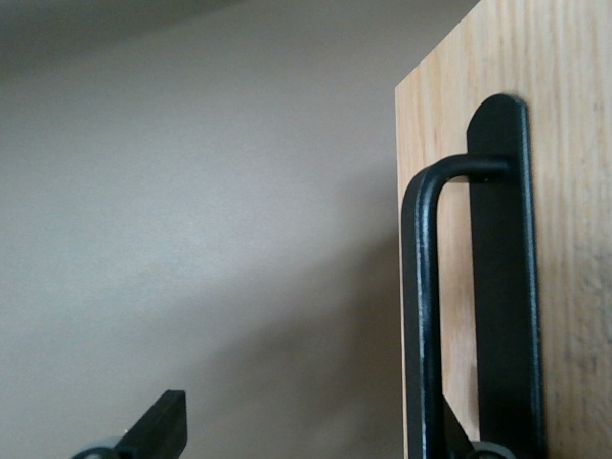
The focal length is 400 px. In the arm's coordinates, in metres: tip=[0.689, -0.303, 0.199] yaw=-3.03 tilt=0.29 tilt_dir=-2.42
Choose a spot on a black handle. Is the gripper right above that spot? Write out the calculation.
Black handle: at (424, 308)
Going straight down, the gripper lands at: (262, 308)
Gap right in the picture ~ 0.025 m
Gap up in the picture ~ 0.035 m
Picture right, in the arm's axes = (cos(yaw), sin(yaw)) = (cos(-3.03), sin(-3.03)) = (-0.994, -0.111)
Picture up, in the arm's axes = (-sin(yaw), cos(yaw)) = (0.111, -0.994)
Move = gap right * picture right + gap up * picture up = 0.025 * (-0.994, -0.111) + 0.035 * (0.111, -0.994) = (-0.021, -0.038) m
Target = tip + move = (0.689, -0.303) + (-0.021, -0.038) = (0.668, -0.341) m
Distance to move = sqrt((-0.021)**2 + (-0.038)**2) = 0.043 m
Lined up (within 0.02 m)? 0.043 >= 0.02, so no
